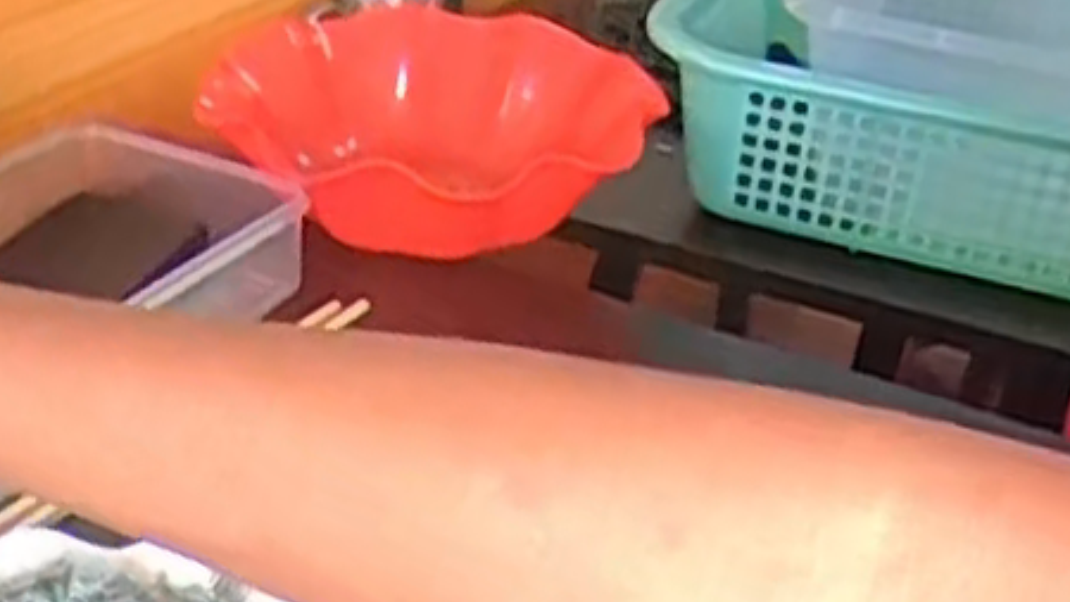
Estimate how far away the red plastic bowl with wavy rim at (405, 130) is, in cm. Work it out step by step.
Endpoints: (196, 100), (642, 155)
Real size ≈ 23.8 cm
Apparent size = sqrt((642 - 196)^2 + (155 - 100)^2) = 449 px
Focal length ≈ 1520 px
Distance = focal length * real size / apparent size = 1520 * 23.8 / 449 = 80.6 cm
